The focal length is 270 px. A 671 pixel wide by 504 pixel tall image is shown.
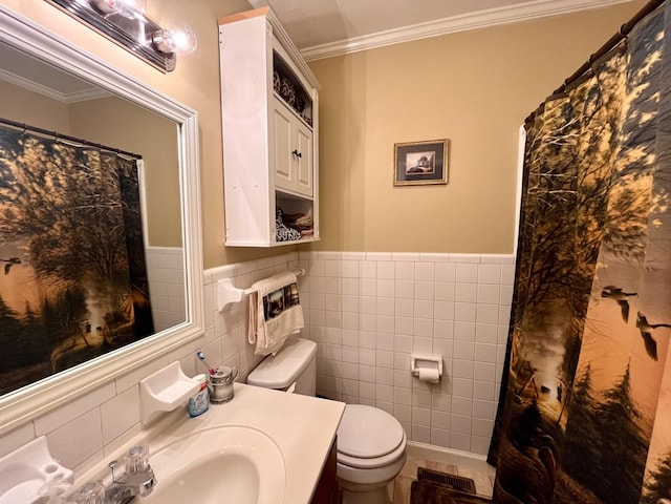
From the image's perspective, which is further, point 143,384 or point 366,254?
point 366,254

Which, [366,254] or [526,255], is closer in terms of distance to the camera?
[526,255]

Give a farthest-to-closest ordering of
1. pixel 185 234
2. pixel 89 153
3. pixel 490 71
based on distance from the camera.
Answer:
pixel 490 71
pixel 185 234
pixel 89 153

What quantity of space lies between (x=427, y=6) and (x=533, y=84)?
67 cm

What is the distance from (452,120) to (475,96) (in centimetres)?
16

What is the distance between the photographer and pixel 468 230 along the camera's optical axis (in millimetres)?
1541

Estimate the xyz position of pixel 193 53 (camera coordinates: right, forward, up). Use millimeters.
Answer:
(-510, 974, 713)

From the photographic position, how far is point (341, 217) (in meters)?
1.73

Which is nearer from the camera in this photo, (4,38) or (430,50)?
(4,38)

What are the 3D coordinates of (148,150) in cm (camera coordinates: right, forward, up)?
(-60, 87, 32)

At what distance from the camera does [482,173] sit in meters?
1.50

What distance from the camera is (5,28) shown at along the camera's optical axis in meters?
0.52

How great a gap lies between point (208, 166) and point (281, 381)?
3.17 feet

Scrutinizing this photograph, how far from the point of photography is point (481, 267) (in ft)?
5.01

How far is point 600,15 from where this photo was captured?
4.30 feet

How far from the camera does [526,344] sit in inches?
42.0

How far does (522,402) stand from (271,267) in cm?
128

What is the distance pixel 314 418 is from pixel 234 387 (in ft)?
1.26

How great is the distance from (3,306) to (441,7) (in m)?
1.99

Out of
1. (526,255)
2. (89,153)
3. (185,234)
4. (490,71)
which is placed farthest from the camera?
(490,71)

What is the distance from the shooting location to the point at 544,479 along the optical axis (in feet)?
3.32

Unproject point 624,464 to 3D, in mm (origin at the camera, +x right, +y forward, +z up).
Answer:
(629, 591, -463)

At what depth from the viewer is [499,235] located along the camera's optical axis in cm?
150
